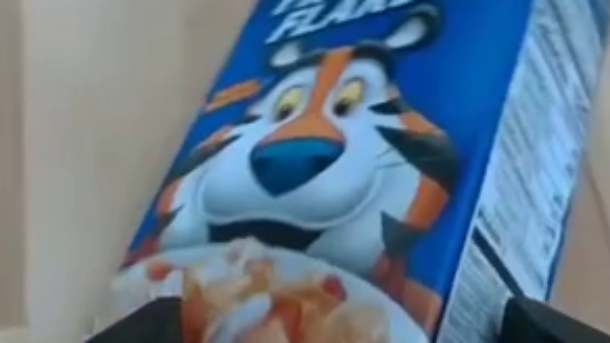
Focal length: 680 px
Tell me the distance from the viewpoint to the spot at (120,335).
85 millimeters
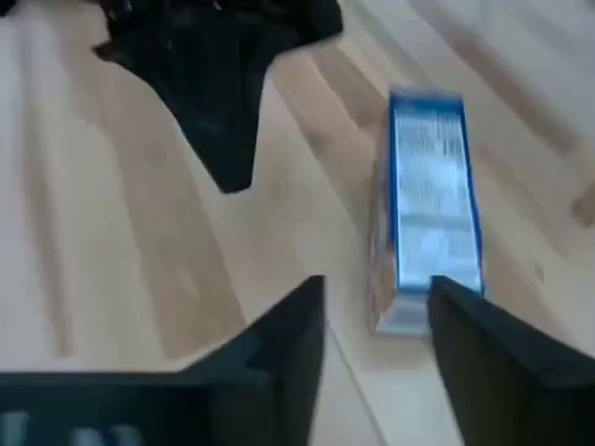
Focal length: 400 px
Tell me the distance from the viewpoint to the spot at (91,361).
223 millimeters
